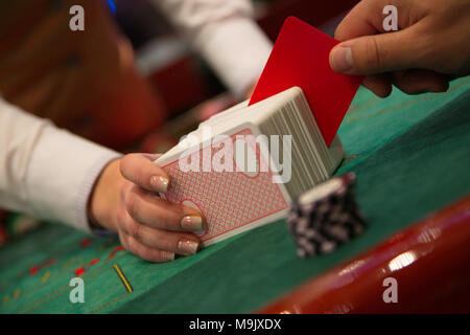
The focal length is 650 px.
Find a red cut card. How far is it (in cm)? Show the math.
Position in the image: (308, 74)
Opposite edges: (279, 32), (342, 120)
Size in the image = √((342 − 279)² + (120 − 32)²) = 108 px
Physical size ≈ 6.2 cm
Distance = focal length × physical size / size in the image = 650 × 6.2 / 108 = 37.3 cm
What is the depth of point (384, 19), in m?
0.38
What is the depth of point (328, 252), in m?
0.29
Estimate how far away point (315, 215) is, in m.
0.29
